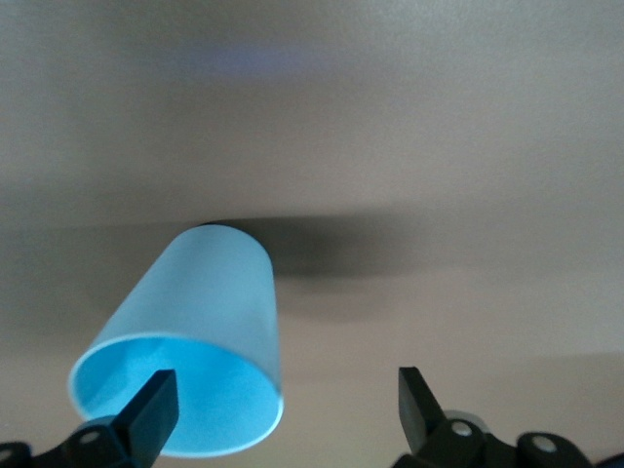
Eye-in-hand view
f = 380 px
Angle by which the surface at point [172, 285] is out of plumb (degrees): 6°
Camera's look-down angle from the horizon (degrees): 57°
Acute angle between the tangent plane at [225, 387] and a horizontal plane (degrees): 79°
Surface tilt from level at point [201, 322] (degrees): 84°
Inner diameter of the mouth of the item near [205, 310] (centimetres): 7.0 centimetres
